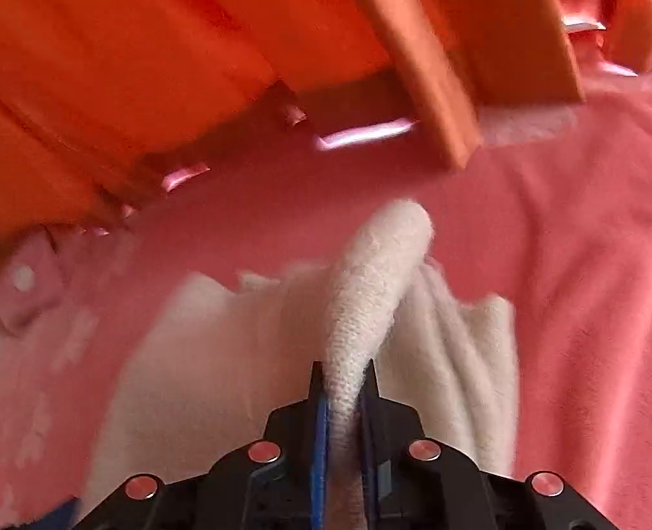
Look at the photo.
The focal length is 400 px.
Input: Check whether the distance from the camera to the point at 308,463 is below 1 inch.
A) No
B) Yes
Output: A
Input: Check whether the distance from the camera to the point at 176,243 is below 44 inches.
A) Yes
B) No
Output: A
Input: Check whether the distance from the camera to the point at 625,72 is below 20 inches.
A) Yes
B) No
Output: A
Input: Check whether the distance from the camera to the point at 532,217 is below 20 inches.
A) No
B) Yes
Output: B
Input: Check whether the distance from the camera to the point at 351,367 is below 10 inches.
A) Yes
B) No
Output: A
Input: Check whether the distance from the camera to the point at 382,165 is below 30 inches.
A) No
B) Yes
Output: B
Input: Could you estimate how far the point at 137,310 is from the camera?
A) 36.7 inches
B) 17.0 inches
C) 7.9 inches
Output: B
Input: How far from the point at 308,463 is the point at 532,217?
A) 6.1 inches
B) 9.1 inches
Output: B
